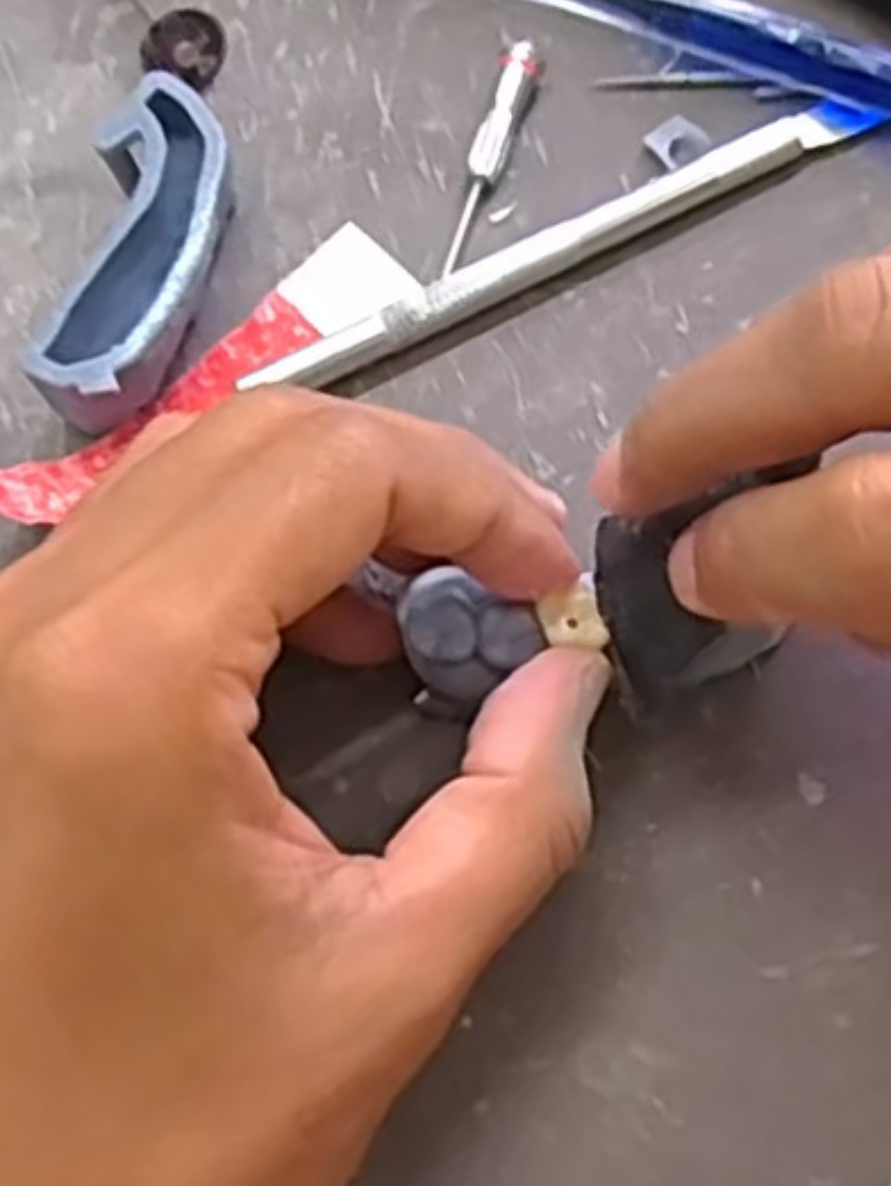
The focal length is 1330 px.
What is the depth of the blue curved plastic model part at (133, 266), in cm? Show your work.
Opposite edges: (192, 89), (78, 431)
Actual span: about 6.5 cm
Span in pixels = sqrt((192 - 78)^2 + (431 - 89)^2) = 360 px
Distance from the camera = focal length * actual span / span in pixels = 1330 * 6.5 / 360 = 24.0 cm
